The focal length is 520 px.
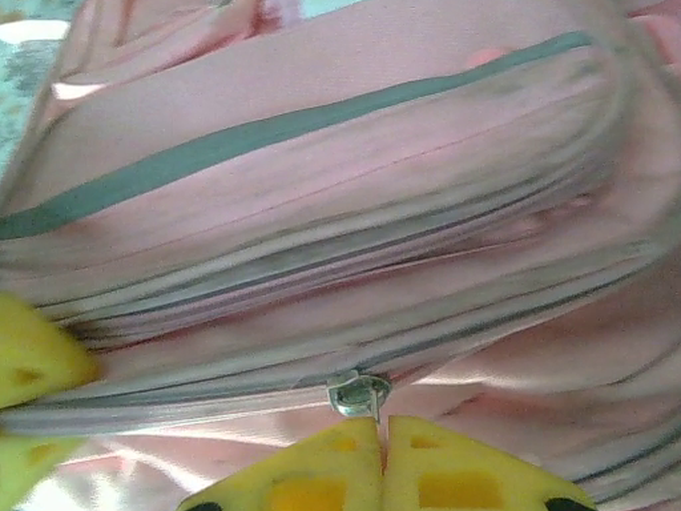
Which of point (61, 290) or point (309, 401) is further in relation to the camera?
point (61, 290)

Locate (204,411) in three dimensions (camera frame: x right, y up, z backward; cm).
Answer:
(-3.3, -3.8, -12.8)

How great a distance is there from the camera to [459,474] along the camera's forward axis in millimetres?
71

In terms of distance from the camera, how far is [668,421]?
0.430ft

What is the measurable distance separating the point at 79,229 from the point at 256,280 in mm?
72

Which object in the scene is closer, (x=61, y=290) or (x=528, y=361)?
(x=528, y=361)

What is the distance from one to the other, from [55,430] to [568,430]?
12.5cm

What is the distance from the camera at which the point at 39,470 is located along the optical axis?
126 mm

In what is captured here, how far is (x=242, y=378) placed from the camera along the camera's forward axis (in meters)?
0.129

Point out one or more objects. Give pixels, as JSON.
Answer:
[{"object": "large soft pink fabric backpack", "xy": [387, 167]}]

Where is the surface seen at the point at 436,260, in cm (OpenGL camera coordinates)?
(2.6, -0.1, -13.7)

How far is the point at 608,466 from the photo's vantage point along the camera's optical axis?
132mm

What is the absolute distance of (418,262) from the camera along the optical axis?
0.455ft

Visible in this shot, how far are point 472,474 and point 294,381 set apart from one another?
63 millimetres

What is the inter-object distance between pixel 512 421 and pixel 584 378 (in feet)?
0.070

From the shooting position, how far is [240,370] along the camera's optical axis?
129 mm

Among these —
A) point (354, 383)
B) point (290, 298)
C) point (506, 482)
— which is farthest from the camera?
point (290, 298)

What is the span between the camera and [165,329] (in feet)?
0.489
